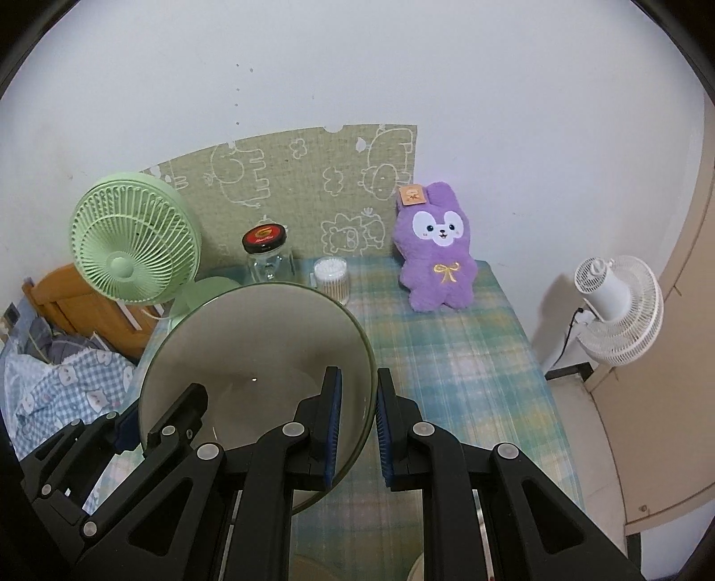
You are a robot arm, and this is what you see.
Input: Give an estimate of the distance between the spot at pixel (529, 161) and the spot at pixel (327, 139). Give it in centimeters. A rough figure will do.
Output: 39
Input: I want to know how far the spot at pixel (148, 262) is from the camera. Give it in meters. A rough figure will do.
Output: 0.27
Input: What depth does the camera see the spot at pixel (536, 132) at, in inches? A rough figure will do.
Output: 14
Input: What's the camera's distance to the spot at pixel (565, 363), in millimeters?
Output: 988
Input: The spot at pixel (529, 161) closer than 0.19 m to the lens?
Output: Nope
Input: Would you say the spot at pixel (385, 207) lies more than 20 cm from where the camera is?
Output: Yep
